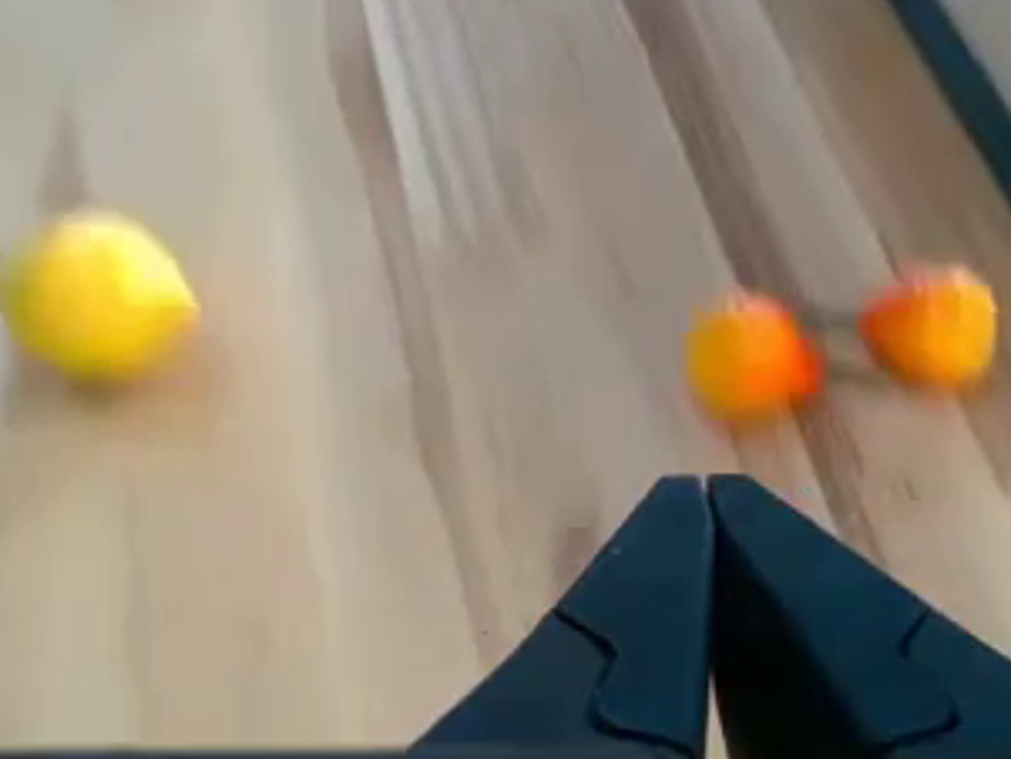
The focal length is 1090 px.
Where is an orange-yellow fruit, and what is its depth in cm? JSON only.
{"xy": [925, 327], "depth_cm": 28.0}
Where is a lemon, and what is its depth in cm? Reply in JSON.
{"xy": [92, 293], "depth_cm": 28.7}
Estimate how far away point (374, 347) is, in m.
0.314
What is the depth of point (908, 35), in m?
0.363
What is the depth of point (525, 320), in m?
0.316
